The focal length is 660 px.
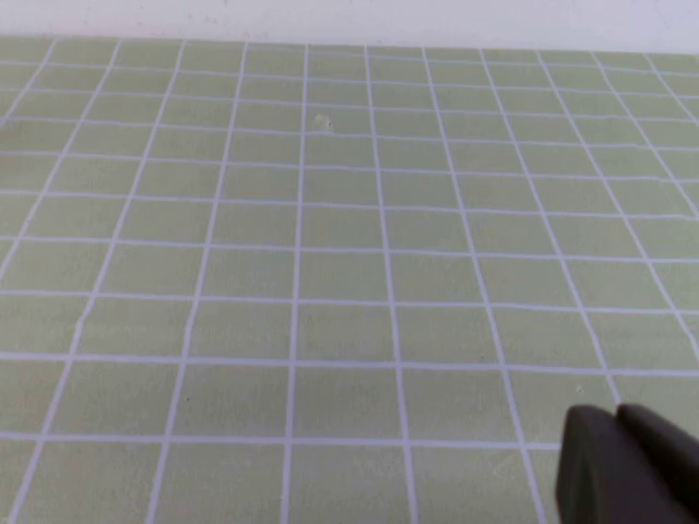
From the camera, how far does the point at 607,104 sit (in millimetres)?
508

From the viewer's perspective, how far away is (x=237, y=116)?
1.504 feet

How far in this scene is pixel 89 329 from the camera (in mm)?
311

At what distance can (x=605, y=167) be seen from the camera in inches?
17.47

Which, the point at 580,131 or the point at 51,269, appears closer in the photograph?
the point at 51,269

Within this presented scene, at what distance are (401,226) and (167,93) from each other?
20.9cm

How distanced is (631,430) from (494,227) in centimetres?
29.3

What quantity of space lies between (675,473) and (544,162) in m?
0.375

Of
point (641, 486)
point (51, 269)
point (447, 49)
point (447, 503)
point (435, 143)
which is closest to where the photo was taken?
point (641, 486)

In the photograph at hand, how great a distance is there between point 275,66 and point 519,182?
21.5cm

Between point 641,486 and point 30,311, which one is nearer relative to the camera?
point 641,486

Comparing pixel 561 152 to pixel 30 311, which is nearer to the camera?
pixel 30 311

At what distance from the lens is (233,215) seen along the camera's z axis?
379mm

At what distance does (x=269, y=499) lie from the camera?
25.6 centimetres

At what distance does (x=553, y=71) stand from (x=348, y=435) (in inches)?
15.27

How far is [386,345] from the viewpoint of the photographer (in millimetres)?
317

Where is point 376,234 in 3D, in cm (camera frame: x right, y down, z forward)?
(1.6, -2.4, 37.7)

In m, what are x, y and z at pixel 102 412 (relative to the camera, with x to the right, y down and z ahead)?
(-0.103, 0.057, 0.279)

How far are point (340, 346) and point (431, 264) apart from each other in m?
0.079

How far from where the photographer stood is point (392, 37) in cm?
55.5

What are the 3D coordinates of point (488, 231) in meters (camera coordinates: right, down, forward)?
(0.082, -0.026, 0.385)

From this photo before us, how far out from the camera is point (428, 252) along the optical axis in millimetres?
368

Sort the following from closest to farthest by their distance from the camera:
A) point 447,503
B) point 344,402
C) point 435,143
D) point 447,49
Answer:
point 447,503, point 344,402, point 435,143, point 447,49
